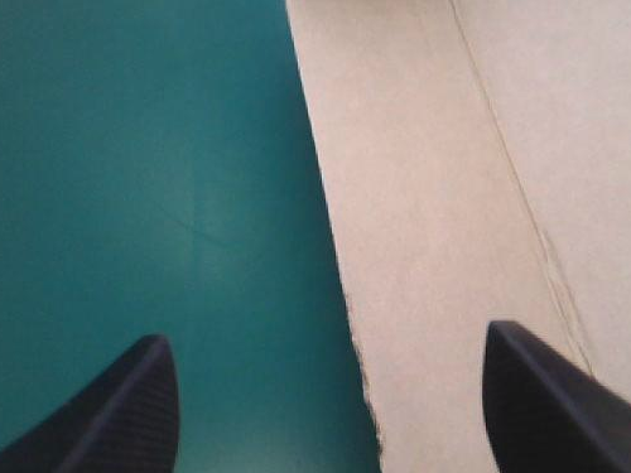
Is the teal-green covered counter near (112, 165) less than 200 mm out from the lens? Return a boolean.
False
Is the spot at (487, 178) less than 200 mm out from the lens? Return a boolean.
False
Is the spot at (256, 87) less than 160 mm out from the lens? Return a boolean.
False
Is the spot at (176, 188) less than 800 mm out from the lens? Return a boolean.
True
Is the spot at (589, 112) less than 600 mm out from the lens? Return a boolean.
True
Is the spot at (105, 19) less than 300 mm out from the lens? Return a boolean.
False
